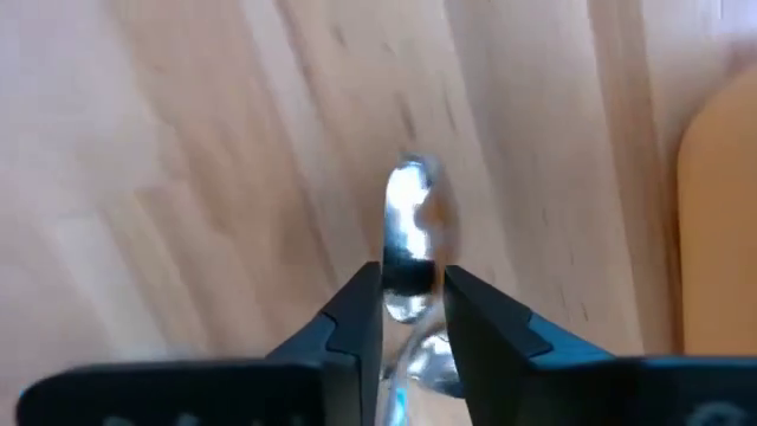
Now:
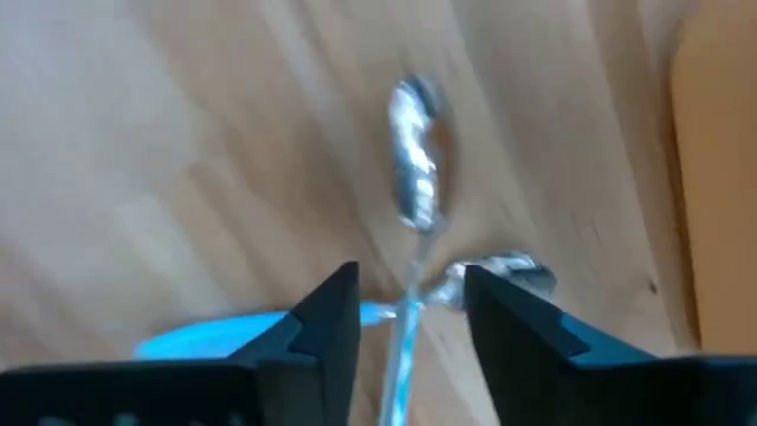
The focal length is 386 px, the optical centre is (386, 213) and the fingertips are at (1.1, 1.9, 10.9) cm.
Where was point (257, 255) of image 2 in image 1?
[211, 297]
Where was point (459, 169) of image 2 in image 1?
[455, 245]
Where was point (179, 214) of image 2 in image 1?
[125, 242]
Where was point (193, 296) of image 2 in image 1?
[125, 335]
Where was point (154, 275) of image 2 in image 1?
[84, 308]
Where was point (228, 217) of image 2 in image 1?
[184, 254]
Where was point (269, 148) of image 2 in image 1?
[243, 192]
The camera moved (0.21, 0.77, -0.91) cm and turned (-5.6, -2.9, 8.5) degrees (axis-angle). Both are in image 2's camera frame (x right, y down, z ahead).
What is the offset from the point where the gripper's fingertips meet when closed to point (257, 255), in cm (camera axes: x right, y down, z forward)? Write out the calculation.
Same point in image 1: (211, 297)
Lens distortion: small
Without the rotation = (211, 297) rotated by (5.6, 2.9, -8.5) degrees = (248, 279)
Parallax in y = 279 - 255 = 24 px
Pixels from centre = 279 - 213 = 66 px
Depth = (focal length * move down - pixels from centre * move ahead) / parallax = (386 * 0.77 - 66 * (-0.91)) / 24 = (297.22 - (-60.06)) / 24 = 357.28 / 24 = 14.9 cm
Right of the camera = (x - centre x) * depth / focal length = (257 - 386) * 14.9 / 386 = -5.0 cm
Down from the camera = (y - centre y) * depth / focal length = (255 - 213) * 14.9 / 386 = 1.6 cm
Offset = (right, down, depth) - fingertips = (-5.0, 1.6, 14.9) - (1.1, 1.9, 10.9) = (-6.1, -0.3, 4.0) cm
Between the fingers? no
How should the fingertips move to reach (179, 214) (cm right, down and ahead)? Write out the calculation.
Same point in image 1: (125, 242)
Lens distortion: small
Without the rotation = (125, 242) rotated by (5.6, 2.9, -8.5) degrees = (158, 239)
Parallax in y = 239 - 214 = 25 px
Pixels from centre = 239 - 213 = 26 px
Depth = (focal length * move down - pixels from centre * move ahead) / parallax = (386 * 0.77 - 26 * (-0.91)) / 25 = (297.22 - (-23.66)) / 25 = 320.88 / 25 = 12.8 cm
Right of the camera = (x - centre x) * depth / focal length = (179 - 386) * 12.8 / 386 = -6.9 cm
Down from the camera = (y - centre y) * depth / focal length = (214 - 213) * 12.8 / 386 = 0.0 cm
Offset = (right, down, depth) - fingertips = (-6.9, 0.0, 12.8) - (1.1, 1.9, 10.9) = (-8.0, -1.9, 1.9) cm
Between the fingers? no
